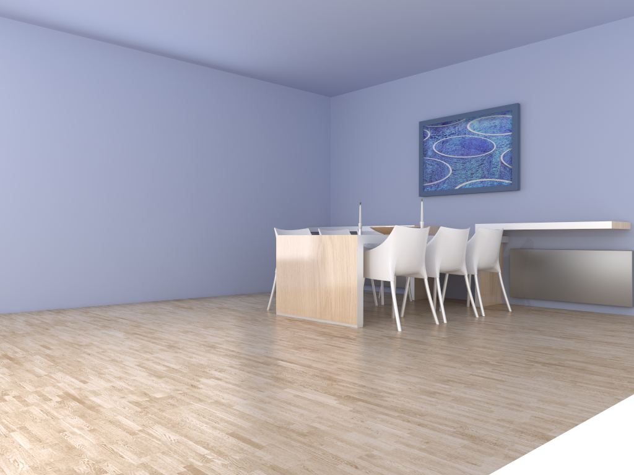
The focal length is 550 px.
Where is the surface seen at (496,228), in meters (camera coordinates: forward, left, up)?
(5.42, -1.77, 0.09)

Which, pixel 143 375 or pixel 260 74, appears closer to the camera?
pixel 143 375

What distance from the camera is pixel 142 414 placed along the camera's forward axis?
84.7 inches

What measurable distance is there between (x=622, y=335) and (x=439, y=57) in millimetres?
3540

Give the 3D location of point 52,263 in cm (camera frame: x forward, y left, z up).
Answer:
(528, 255, -25)

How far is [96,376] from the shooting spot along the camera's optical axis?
107 inches

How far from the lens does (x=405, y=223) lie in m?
6.83

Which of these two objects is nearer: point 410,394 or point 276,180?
point 410,394

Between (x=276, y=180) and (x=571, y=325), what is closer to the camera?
(x=571, y=325)

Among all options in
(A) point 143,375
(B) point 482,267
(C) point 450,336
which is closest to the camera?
(A) point 143,375

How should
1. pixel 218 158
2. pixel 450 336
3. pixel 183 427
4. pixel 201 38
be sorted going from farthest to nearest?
1. pixel 218 158
2. pixel 201 38
3. pixel 450 336
4. pixel 183 427

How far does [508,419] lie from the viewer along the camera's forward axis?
2094 millimetres

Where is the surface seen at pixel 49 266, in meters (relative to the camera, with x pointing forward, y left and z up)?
(5.26, 2.57, -0.28)

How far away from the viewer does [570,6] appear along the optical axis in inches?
186

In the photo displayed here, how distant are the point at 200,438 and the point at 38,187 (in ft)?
13.6

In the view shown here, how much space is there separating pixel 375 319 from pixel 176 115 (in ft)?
10.8

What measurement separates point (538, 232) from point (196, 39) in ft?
13.0

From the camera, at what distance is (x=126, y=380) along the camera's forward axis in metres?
2.66

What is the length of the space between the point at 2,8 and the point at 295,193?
151 inches

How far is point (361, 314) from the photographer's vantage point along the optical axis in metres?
4.27

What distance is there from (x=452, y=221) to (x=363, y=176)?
5.04 ft

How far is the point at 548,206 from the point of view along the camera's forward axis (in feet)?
18.1

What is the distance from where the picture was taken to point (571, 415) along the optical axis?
214 centimetres
